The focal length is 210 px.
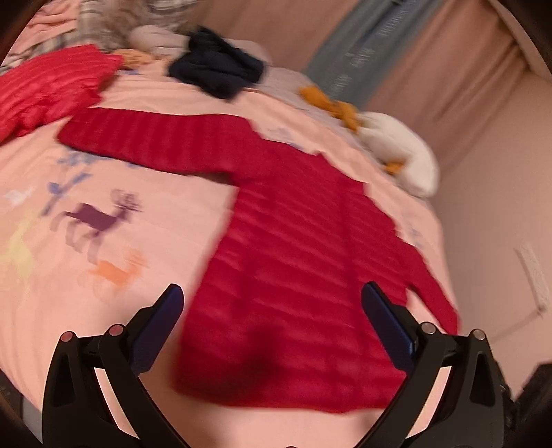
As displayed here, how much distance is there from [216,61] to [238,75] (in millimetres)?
83

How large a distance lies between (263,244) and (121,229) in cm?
16.9

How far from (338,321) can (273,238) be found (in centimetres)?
13.2

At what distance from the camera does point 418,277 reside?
0.416 metres

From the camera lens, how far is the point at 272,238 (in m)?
0.268

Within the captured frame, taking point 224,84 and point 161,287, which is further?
point 224,84

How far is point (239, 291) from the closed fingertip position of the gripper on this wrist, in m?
0.085

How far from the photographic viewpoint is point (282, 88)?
686 mm

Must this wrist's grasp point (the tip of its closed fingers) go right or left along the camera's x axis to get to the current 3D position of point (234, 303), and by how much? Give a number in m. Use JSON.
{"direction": "left", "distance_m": 0.037}

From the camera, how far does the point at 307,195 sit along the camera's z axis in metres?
0.366

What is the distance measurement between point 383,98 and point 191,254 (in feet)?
4.761

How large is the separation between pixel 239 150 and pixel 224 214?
114 millimetres

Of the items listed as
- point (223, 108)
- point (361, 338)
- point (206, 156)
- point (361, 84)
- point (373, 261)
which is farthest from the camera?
point (361, 84)

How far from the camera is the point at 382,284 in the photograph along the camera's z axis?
31.8cm

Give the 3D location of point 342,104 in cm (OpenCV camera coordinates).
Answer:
(33.6, -58.2, 87.5)

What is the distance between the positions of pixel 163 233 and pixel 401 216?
724 millimetres

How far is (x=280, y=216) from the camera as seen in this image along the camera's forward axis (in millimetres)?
300

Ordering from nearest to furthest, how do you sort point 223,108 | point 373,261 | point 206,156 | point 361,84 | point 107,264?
point 107,264
point 206,156
point 373,261
point 223,108
point 361,84

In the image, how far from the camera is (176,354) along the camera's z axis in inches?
5.45

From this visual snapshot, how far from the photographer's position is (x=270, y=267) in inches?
9.40

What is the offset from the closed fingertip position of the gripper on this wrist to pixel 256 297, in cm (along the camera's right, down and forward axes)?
(-1.7, 4.0, 7.3)

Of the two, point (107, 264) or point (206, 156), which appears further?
point (206, 156)

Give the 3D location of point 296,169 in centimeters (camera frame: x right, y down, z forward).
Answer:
(4.3, -10.5, 40.1)

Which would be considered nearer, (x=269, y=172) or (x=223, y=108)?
(x=269, y=172)

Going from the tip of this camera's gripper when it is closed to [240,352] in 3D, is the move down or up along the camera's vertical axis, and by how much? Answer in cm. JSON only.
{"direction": "down", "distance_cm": 8.0}

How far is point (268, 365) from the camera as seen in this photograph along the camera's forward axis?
0.528 ft

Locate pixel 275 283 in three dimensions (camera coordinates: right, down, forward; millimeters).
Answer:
(2, 66, 226)
